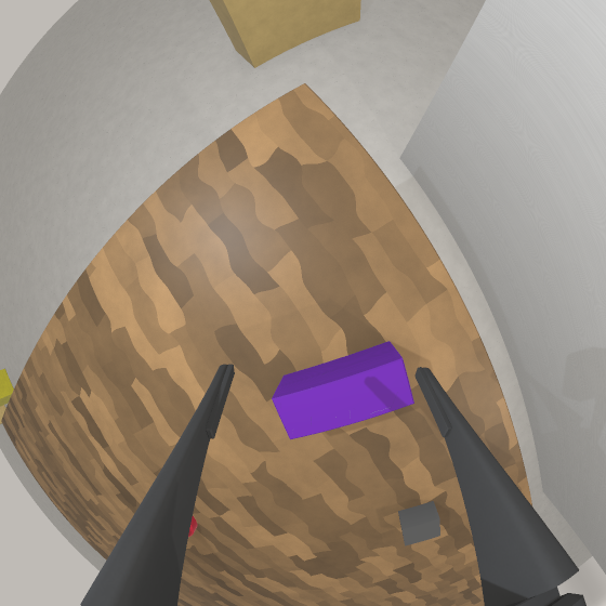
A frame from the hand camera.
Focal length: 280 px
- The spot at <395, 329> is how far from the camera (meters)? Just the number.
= 0.270
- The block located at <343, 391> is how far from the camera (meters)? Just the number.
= 0.221
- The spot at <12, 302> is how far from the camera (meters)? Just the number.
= 1.191
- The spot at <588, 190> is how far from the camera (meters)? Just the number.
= 0.241
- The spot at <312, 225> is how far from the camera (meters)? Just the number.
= 0.268
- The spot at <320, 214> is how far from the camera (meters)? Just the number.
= 0.266
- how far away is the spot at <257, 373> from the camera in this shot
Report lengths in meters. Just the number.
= 0.293
